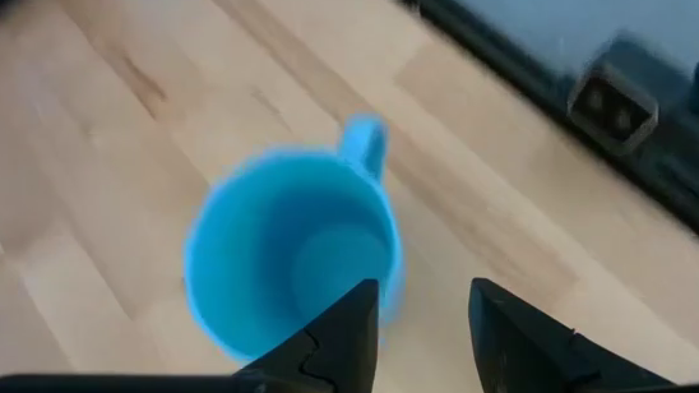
The side offset from the fingertips to the sky-blue mug @ column 290, row 264 works out to 7.1 centimeters to the left.
The forward offset of the sky-blue mug @ column 290, row 264 from the gripper's fingertips along the tool axis is 13.2 centimeters.
